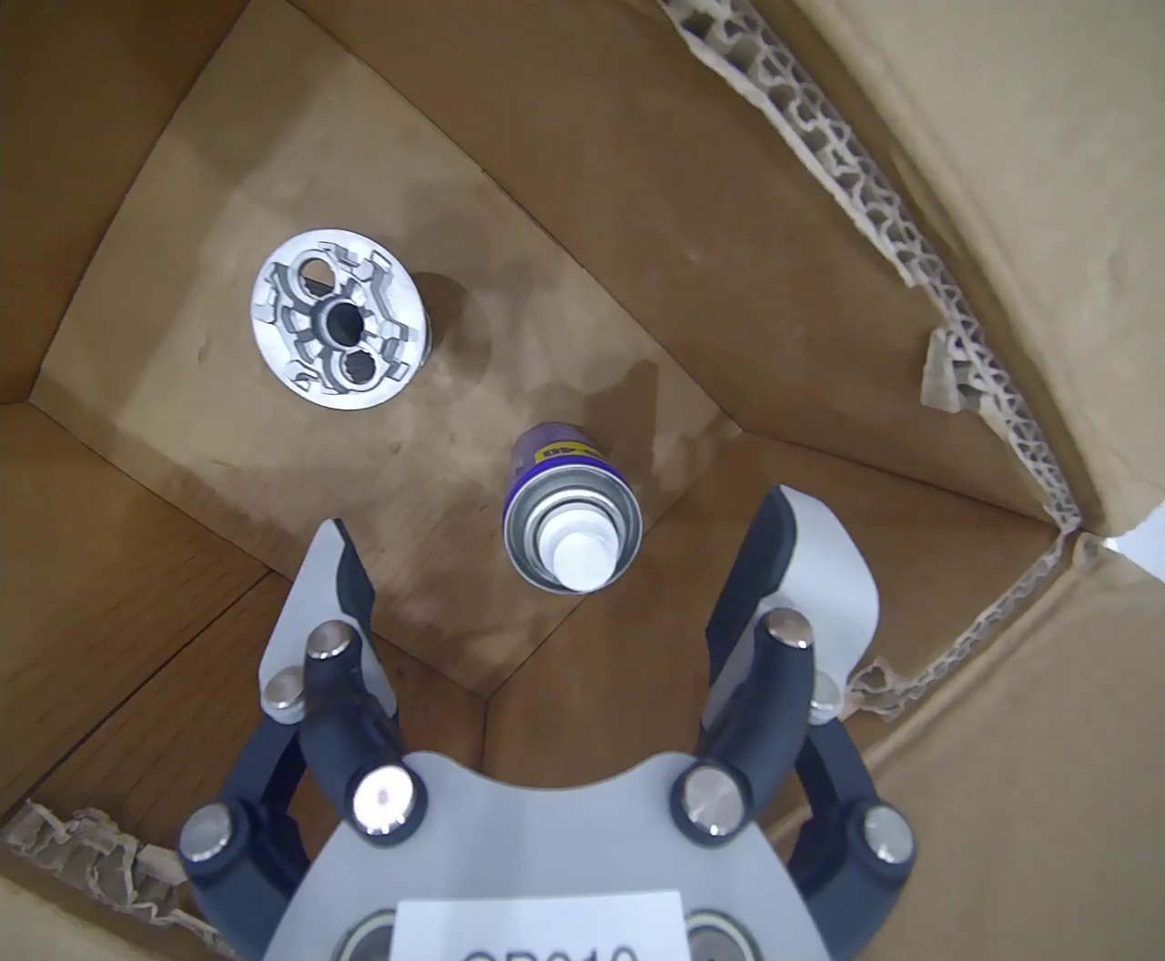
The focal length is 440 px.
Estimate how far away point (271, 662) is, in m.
0.084
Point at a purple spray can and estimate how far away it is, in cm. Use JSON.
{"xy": [572, 522], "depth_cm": 12.1}
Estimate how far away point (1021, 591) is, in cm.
8.6
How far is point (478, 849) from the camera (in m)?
0.053
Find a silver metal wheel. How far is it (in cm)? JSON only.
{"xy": [339, 319], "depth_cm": 14.9}
